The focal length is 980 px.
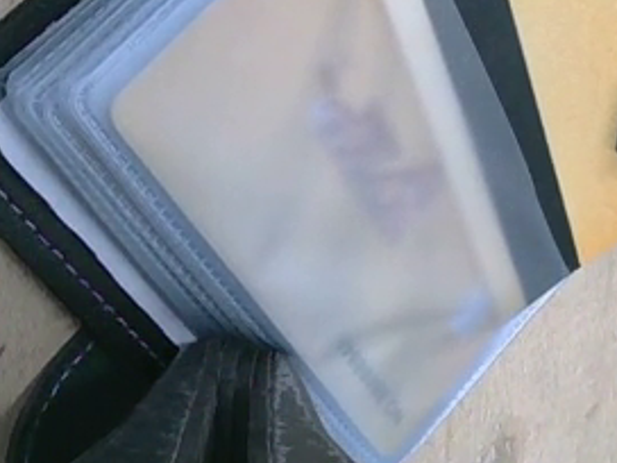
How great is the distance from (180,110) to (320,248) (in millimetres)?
31

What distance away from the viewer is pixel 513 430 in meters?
0.22

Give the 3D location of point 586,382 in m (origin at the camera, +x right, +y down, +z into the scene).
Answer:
(0.064, 0.035, 0.227)

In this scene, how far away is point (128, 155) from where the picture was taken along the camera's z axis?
12.0 centimetres

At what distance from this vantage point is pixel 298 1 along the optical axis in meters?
0.12

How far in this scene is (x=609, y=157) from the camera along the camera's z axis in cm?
16.5

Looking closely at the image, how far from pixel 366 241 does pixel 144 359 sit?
37 mm

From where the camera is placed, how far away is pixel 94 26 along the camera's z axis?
0.385ft

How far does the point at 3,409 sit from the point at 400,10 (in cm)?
7.9

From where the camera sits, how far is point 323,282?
0.468ft

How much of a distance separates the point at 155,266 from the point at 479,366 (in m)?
0.07

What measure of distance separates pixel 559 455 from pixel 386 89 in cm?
12.7

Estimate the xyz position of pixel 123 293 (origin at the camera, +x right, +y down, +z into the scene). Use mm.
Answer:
(-26, 9, 136)

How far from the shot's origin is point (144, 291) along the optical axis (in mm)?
136

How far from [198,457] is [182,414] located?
1.1 cm

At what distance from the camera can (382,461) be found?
6.57 inches

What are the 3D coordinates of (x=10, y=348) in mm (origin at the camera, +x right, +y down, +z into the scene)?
(-42, 16, 135)

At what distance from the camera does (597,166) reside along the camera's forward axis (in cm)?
16.4
